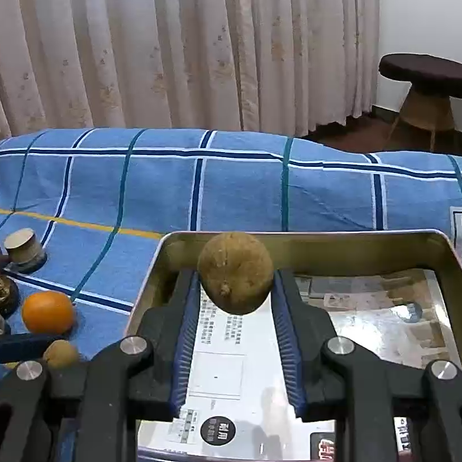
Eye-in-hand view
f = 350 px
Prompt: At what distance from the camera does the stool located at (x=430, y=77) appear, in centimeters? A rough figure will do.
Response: 150 centimeters from the camera.

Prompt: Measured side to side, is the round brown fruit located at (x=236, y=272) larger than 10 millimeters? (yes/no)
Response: Yes

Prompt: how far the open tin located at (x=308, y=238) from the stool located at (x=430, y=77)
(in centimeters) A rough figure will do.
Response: Just about 171 centimeters.

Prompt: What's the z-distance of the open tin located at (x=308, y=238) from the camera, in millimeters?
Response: Depth: 226 millimeters.

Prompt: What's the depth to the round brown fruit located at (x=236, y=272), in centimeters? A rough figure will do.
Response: It's 11 centimeters away.

